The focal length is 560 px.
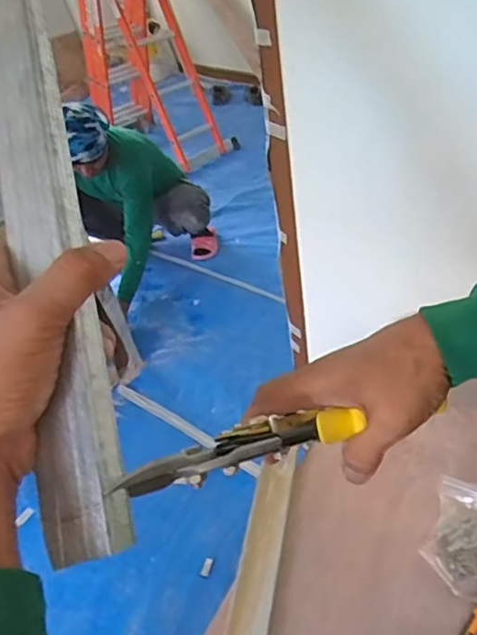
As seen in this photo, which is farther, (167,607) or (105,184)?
(105,184)

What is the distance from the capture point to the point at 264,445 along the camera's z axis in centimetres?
34.1

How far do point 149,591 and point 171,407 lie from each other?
2.024ft

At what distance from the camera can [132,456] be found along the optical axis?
191.3 centimetres

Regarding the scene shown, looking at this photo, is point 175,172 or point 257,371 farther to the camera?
point 175,172

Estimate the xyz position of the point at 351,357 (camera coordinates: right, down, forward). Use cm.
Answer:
(8.0, 2.7, 38.4)

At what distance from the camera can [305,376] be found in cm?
39.3

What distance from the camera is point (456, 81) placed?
2.360ft

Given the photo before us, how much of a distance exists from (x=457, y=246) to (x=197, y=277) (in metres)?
1.675

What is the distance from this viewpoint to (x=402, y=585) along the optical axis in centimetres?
69.2

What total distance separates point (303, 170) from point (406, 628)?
0.704 m

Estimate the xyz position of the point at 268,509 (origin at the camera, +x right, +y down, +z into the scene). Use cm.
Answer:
(4.4, 25.3, 76.8)

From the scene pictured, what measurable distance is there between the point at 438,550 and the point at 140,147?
6.367 ft

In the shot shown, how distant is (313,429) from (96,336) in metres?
0.144

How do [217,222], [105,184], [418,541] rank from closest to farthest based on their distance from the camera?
[418,541]
[105,184]
[217,222]

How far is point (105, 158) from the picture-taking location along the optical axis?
2051 mm

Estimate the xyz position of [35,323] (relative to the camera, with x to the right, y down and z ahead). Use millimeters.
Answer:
(-100, 2, 304)

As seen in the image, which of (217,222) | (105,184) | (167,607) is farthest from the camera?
(217,222)

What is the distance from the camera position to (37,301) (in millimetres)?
304

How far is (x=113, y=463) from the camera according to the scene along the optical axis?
307 mm

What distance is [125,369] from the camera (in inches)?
80.02

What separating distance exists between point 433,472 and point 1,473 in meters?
0.626

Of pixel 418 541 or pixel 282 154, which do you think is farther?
pixel 282 154
